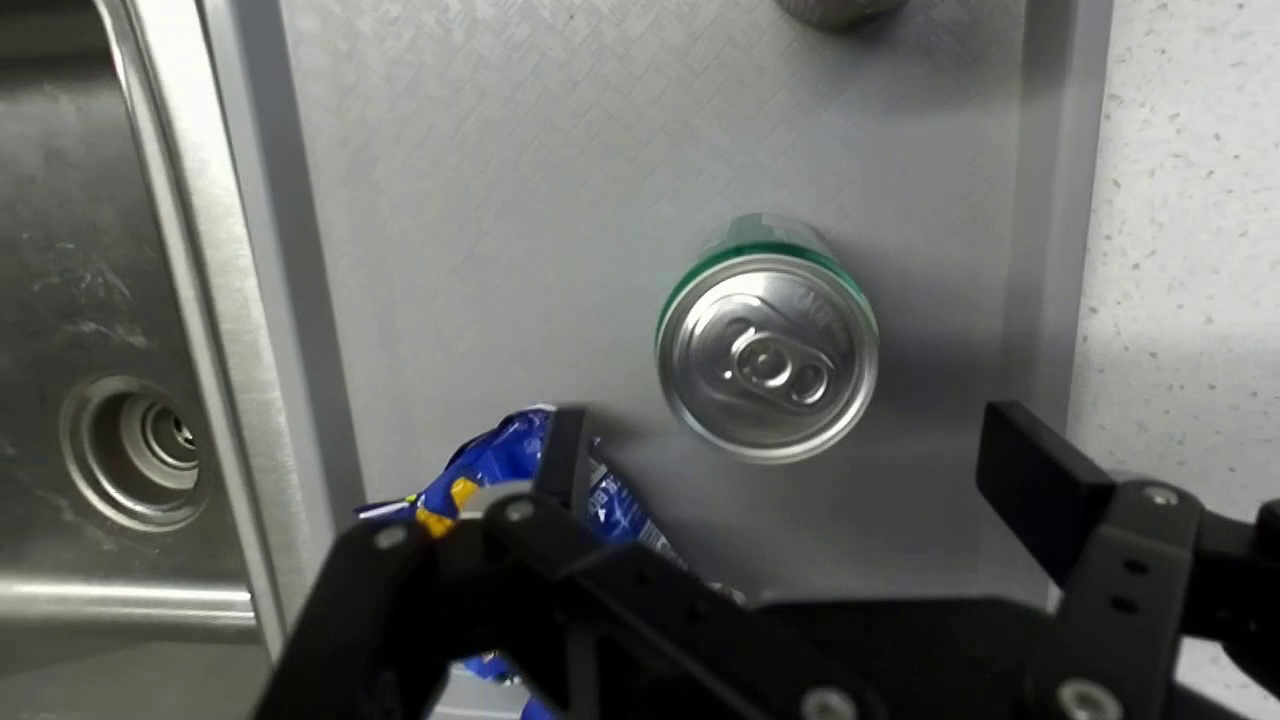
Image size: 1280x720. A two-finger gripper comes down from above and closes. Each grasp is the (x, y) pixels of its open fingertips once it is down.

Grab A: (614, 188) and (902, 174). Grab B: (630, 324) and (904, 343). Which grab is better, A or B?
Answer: B

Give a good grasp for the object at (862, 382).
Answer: [[632, 337], [905, 317]]

